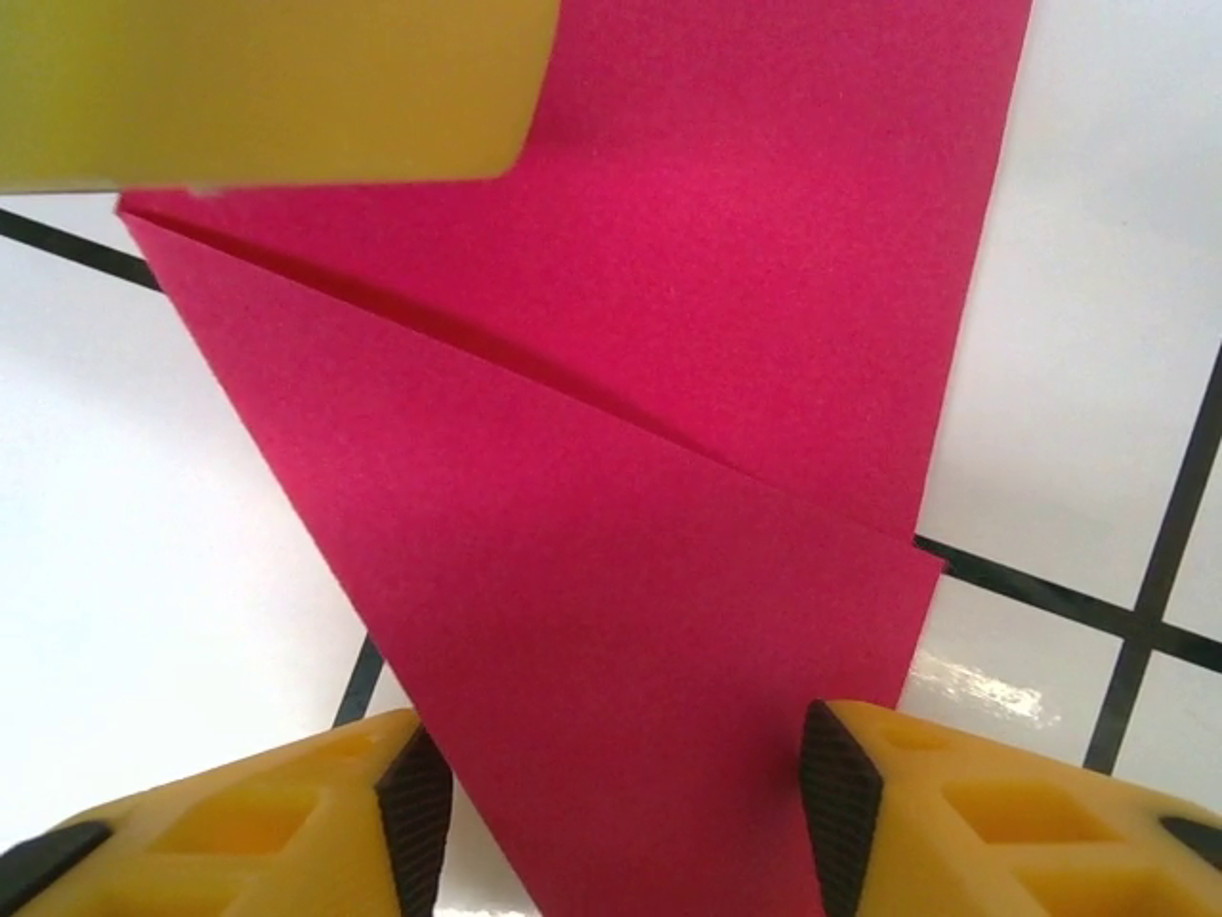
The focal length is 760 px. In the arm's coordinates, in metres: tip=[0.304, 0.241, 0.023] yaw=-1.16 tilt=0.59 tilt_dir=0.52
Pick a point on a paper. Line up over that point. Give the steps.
Paper: at (629, 575)
Where the gripper would land: (631, 726)
Gap right in the picture ≈ 0.000 m
Gap up in the picture ≈ 0.021 m
Picture right, in the arm's axes = (cos(yaw), sin(yaw)) = (cos(-1.16), sin(-1.16)) = (0.399, -0.917)
Picture up, in the arm's axes = (-sin(yaw), cos(yaw)) = (0.917, 0.399)
Move = gap right × picture right + gap up × picture up = 0.000 × (0.399, -0.917) + 0.021 × (0.917, 0.399) = (0.019, 0.008) m
Target = tip + move = (0.304, 0.241) + (0.019, 0.008) = (0.323, 0.249) m
Distance to move = √(0.019² + 0.008²) = 0.021 m
Lined up already (within 0.02 m)? 0.021 ≥ 0.02, so no
